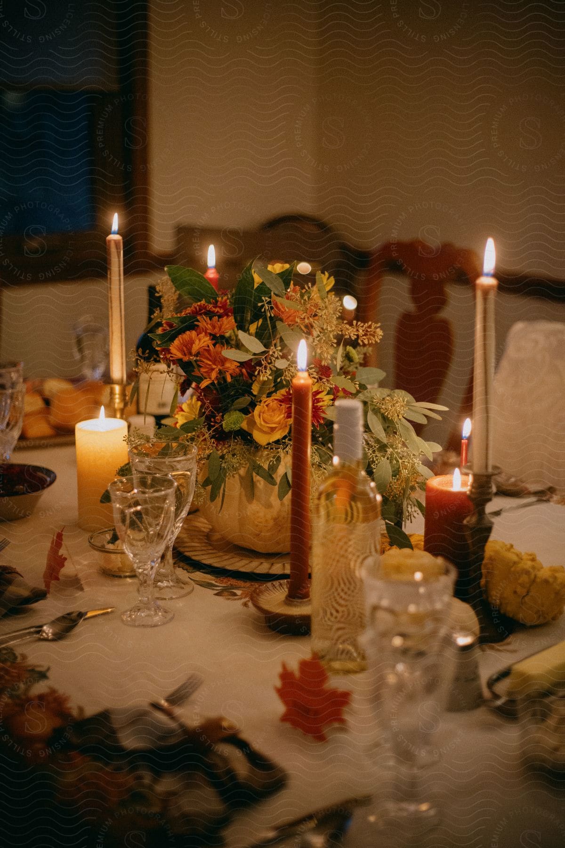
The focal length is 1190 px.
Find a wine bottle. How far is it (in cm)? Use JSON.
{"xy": [344, 545], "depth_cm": 122.7}
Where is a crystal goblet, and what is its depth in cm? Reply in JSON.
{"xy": [184, 494], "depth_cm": 144.6}
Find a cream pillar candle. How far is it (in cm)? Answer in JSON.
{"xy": [484, 364], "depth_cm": 120.8}
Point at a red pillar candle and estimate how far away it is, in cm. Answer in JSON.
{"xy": [300, 479], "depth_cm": 131.0}
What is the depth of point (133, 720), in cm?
119.7
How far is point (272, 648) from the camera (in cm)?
132.2
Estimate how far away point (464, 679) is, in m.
1.217
